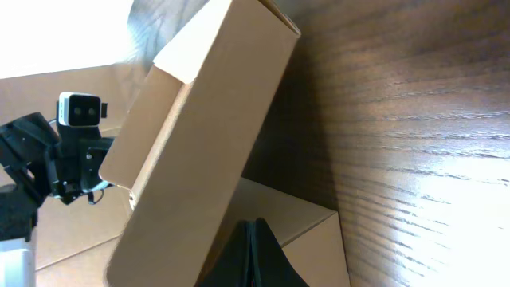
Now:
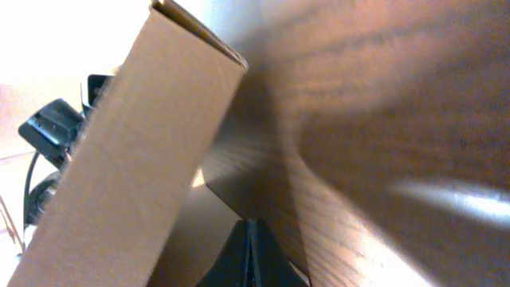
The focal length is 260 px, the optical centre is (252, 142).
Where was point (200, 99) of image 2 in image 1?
[273, 55]
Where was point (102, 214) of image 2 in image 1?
[208, 136]
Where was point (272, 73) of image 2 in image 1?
[314, 43]
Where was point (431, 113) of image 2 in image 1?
[446, 47]
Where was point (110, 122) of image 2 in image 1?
[217, 66]
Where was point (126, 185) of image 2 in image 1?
[224, 115]
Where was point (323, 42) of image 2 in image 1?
[365, 13]
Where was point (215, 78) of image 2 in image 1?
[283, 40]
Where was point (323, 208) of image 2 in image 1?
[356, 143]
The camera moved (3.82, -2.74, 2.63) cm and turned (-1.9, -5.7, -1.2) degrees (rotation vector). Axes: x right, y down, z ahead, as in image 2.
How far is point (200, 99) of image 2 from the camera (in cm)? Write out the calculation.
Same point in image 1: (273, 55)
Lens distortion: small
Without the rotation = (273, 55) rotated by (1.9, 5.7, 1.2) degrees = (302, 45)
Parallax in x = 302 - 200 = 102 px
Pixels from centre = 302 - 252 = 50 px
Depth = (focal length × move right - pixels from centre × move ahead) / parallax = (260 × 3.82 - 50 × 2.63) / 102 = (993.2 - 131.5) / 102 = 861.7 / 102 = 8.4 cm
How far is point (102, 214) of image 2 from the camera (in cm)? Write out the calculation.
Same point in image 1: (208, 136)
Lens distortion: small
Without the rotation = (208, 136) rotated by (1.9, 5.7, 1.2) degrees = (234, 127)
Parallax in x = 234 - 102 = 132 px
Pixels from centre = 234 - 252 = -18 px
Depth = (focal length × move right - pixels from centre × move ahead) / parallax = (260 × 3.82 - (-18) × 2.63) / 132 = (993.2 - (-47.34)) / 132 = 1040.54 / 132 = 7.9 cm
